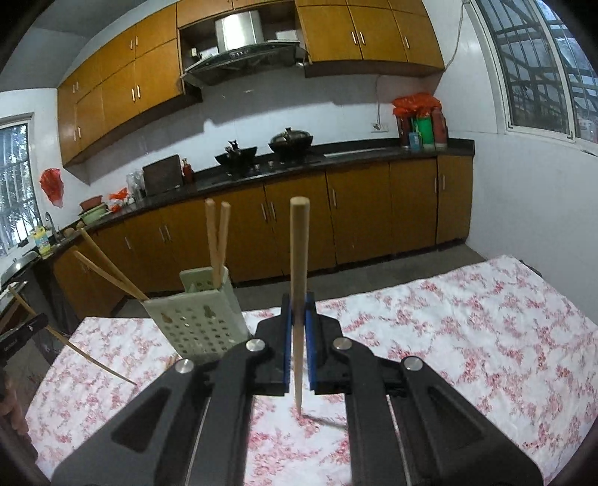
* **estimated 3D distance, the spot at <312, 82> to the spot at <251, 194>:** 44 in
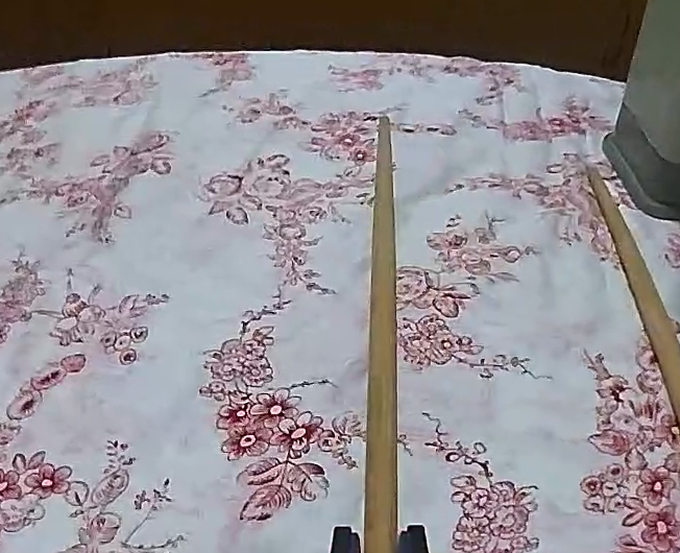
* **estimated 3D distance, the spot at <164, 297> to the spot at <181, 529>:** 3 in
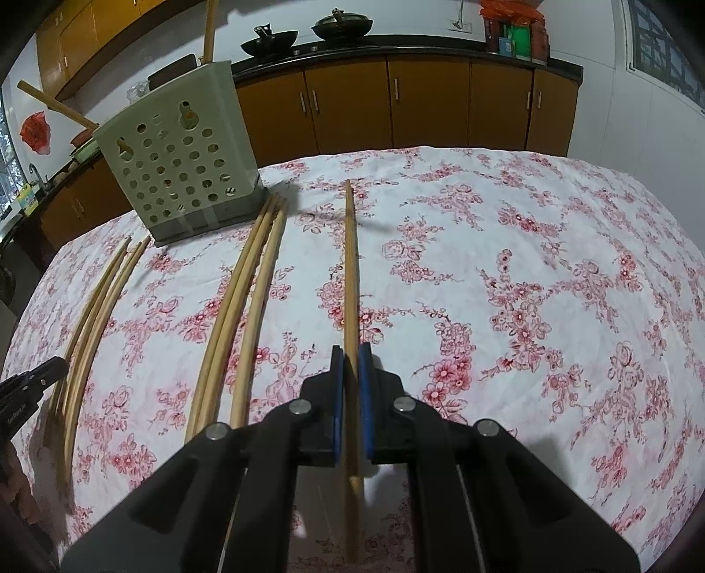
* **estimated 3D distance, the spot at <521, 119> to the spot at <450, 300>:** 62 in
